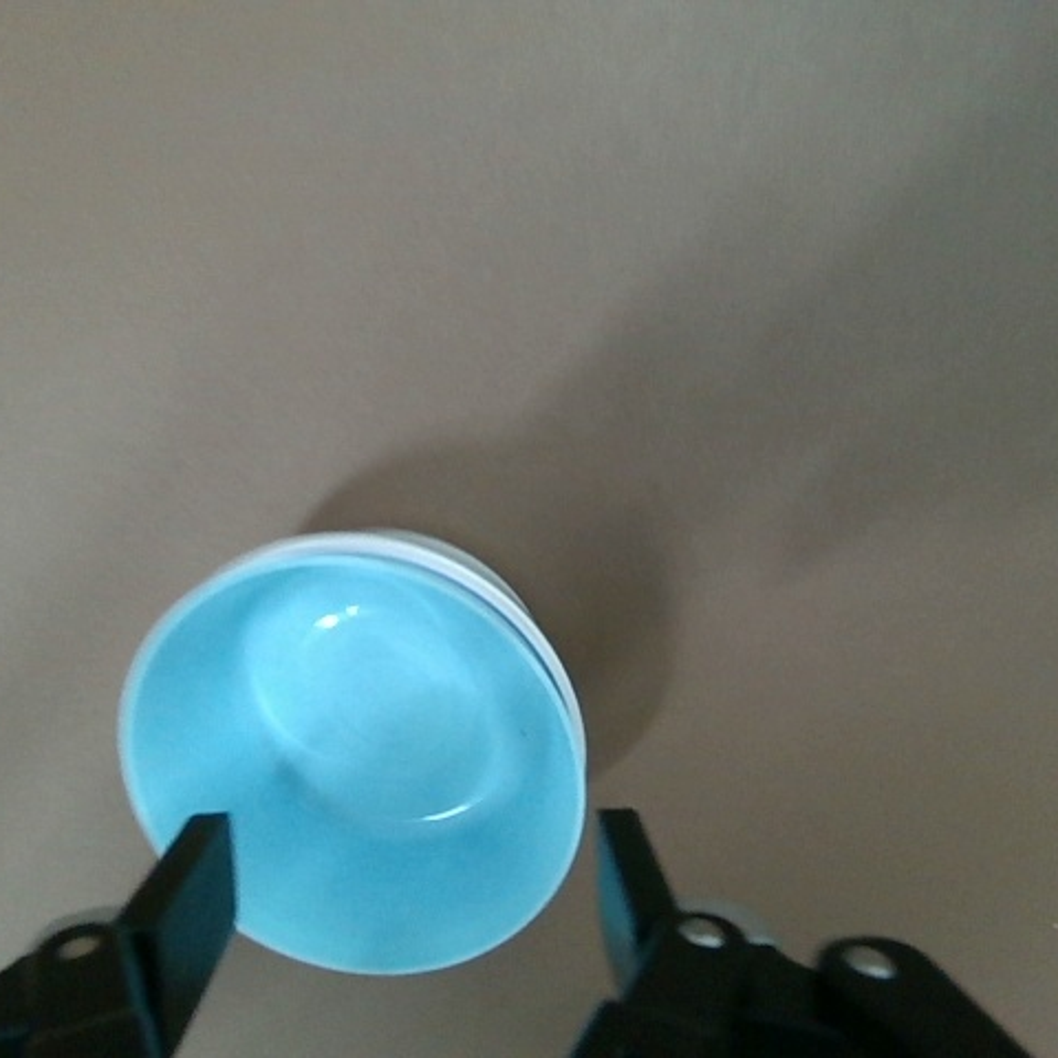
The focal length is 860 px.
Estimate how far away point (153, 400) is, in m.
0.250
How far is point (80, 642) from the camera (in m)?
0.268
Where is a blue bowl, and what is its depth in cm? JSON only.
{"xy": [355, 693], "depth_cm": 24.0}
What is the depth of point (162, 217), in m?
0.236
